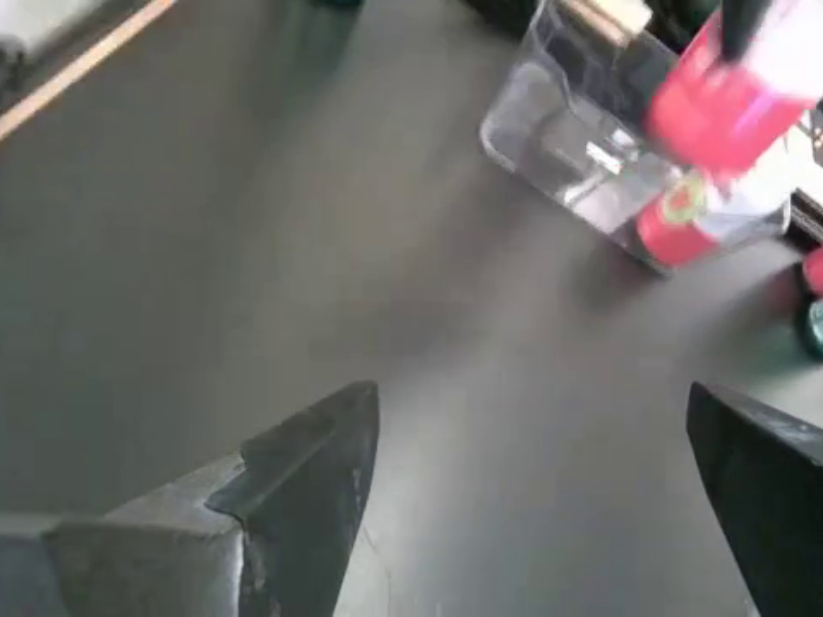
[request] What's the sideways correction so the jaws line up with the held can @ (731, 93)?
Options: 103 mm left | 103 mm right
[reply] 103 mm right
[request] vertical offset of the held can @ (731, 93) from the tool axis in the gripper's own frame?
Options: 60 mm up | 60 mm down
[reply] 60 mm up
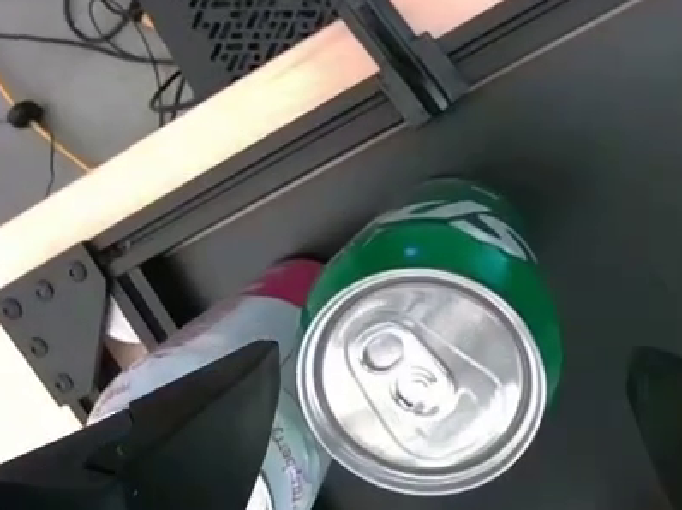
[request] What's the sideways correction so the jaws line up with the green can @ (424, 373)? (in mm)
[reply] 7 mm left
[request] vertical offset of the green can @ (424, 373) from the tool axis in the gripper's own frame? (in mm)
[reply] 5 mm down
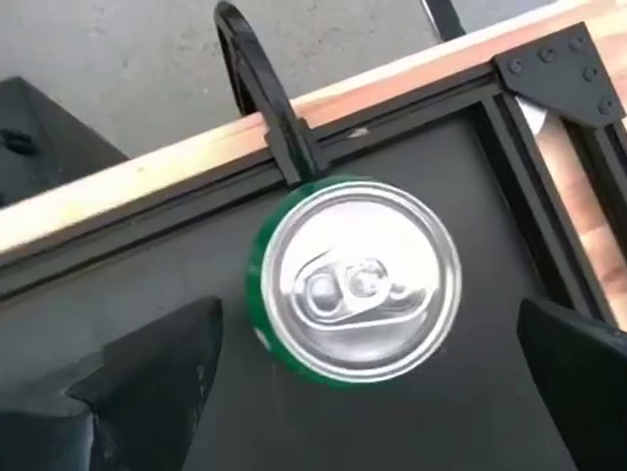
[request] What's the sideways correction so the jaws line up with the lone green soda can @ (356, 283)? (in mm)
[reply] 3 mm left
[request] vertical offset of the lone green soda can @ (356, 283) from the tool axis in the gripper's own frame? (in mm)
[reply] 5 mm up
